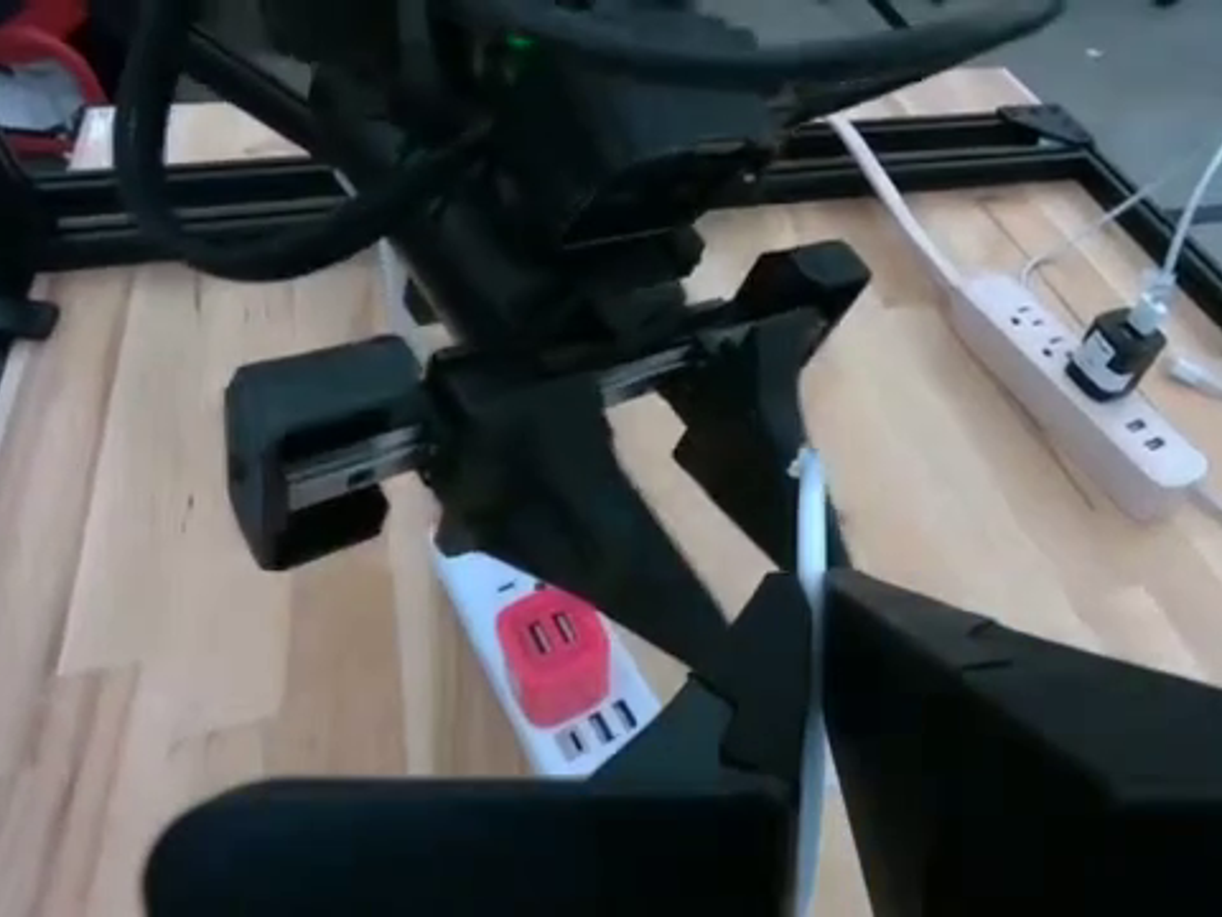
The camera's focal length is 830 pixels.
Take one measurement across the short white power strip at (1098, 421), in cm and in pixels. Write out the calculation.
Real span ≈ 17.1 cm
Edges: (964, 296), (1179, 497)
Span in the image = √((1179 − 964)² + (497 − 296)²) = 294 px
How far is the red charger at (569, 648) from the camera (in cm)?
27.9
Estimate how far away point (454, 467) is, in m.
0.203
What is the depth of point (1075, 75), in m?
2.418
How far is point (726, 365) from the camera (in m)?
0.241
